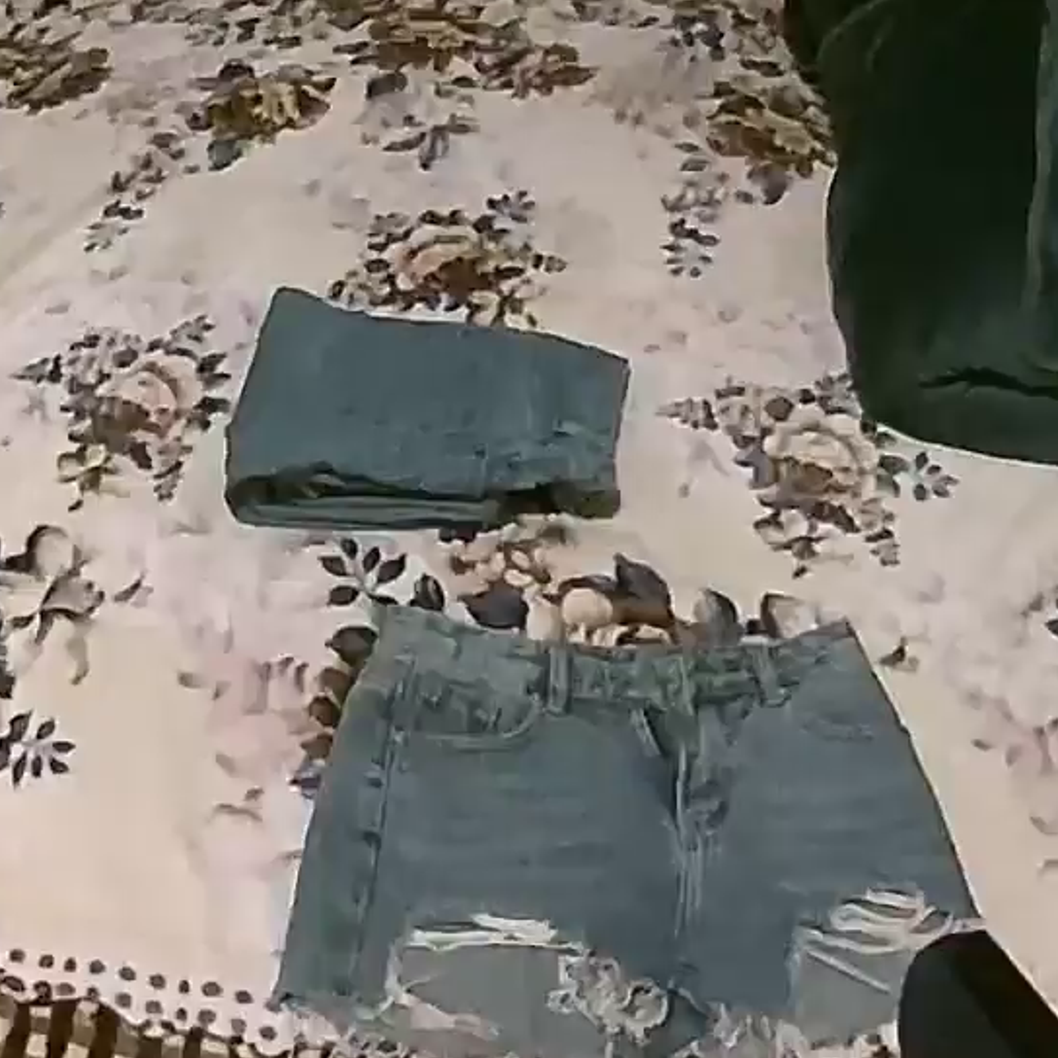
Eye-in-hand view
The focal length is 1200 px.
In this wrist photo, which way must the floral cover at (47, 360) be shifted sideways to sit at the horizontal centre?
right
The floral cover at (47, 360) stays put; if you carried the folded blue denim garment at (426, 413) there, would you move it right or left across the image?
left
